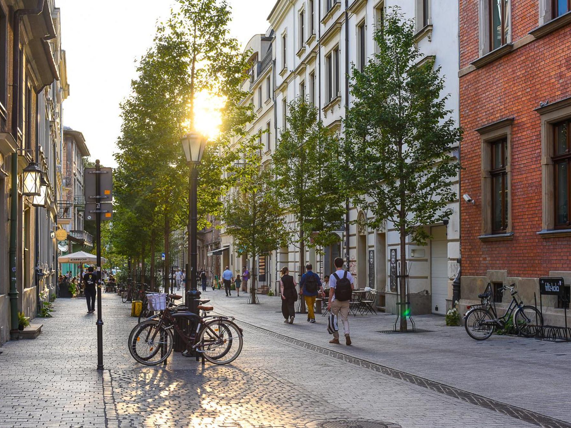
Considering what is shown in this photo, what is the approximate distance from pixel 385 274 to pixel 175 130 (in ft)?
29.8

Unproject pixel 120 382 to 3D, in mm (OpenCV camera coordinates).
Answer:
(-2229, 2284, 10274)

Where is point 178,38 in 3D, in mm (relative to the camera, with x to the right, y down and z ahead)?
(-3657, -5993, 25847)

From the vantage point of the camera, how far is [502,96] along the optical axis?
1818 cm

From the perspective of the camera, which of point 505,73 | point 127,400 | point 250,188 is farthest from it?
point 250,188

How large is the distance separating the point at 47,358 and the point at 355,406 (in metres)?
6.76

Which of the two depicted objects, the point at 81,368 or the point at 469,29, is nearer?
the point at 81,368

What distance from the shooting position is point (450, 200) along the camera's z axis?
1862cm

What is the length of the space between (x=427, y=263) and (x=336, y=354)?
10.9m

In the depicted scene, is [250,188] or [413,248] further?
[250,188]

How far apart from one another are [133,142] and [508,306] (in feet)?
57.4

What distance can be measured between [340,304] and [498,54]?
7373mm

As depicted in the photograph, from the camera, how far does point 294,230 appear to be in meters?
36.0

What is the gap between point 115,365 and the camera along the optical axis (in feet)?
39.9

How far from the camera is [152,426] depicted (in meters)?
7.34

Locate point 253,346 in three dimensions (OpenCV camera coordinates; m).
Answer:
(-0.67, 2.73, 15.65)

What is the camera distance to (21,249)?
19.5m

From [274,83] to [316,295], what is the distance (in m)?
25.7

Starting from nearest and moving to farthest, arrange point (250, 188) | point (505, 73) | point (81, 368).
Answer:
point (81, 368)
point (505, 73)
point (250, 188)

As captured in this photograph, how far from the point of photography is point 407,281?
23.5m

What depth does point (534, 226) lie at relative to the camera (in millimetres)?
16876

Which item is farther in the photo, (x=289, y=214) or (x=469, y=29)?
(x=289, y=214)

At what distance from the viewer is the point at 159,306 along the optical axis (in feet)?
43.4
